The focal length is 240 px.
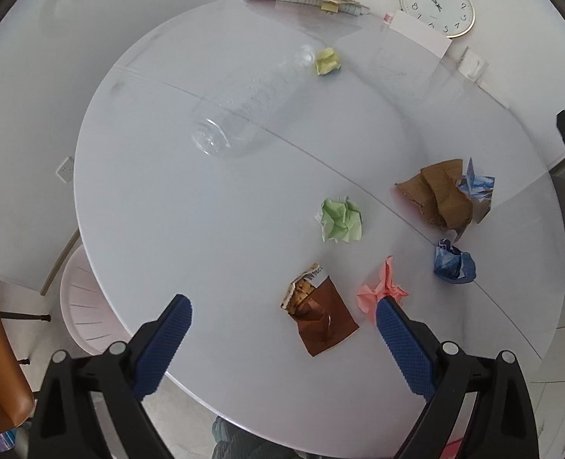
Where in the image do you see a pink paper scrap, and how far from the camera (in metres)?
(380,290), 0.168 metres

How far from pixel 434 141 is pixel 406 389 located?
31.4 centimetres

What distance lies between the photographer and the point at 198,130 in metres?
0.229

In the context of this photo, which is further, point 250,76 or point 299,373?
point 250,76

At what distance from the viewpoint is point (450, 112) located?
1.045ft

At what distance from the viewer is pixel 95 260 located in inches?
6.60

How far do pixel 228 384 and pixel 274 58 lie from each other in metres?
0.411

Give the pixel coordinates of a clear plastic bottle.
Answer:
(249, 105)

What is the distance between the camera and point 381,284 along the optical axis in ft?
0.552

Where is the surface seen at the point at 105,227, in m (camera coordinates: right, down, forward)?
(-0.168, -0.003, 0.180)

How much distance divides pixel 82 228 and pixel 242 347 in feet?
0.638

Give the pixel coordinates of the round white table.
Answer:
[172,217]

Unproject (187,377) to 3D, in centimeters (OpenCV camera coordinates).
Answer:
(-7.3, 11.3, 14.6)

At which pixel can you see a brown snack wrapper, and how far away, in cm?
(319, 313), 15.8 cm

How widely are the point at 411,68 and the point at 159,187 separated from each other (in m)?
0.521

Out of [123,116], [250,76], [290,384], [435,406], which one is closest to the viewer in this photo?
[435,406]

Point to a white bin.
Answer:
(82, 302)

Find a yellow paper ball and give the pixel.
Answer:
(328, 62)

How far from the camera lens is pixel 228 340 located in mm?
161

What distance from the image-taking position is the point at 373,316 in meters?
0.175

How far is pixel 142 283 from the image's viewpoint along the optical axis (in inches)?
6.60

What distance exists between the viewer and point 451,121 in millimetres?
306

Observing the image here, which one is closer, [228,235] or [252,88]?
[228,235]
